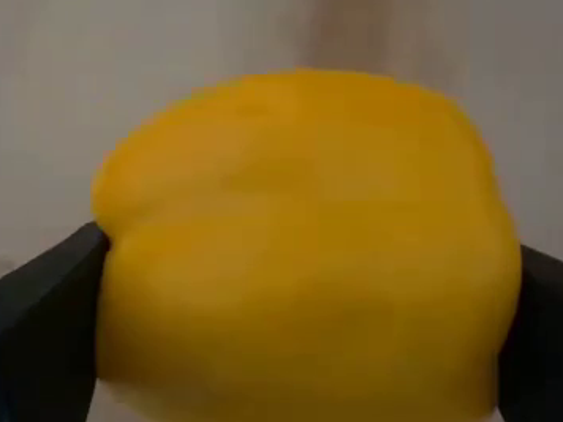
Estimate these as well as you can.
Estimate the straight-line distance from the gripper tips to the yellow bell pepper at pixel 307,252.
2.8cm

